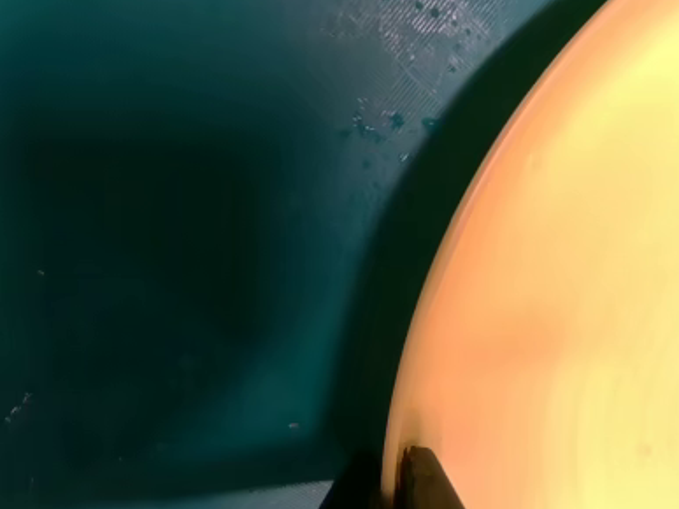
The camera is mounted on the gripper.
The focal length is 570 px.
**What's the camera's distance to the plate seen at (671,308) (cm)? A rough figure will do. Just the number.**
10

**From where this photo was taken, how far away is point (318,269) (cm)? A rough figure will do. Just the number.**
9

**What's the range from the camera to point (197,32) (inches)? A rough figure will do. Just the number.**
3

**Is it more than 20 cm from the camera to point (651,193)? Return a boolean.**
false

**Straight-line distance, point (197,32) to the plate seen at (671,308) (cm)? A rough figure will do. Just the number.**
9

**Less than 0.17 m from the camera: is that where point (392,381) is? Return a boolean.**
true

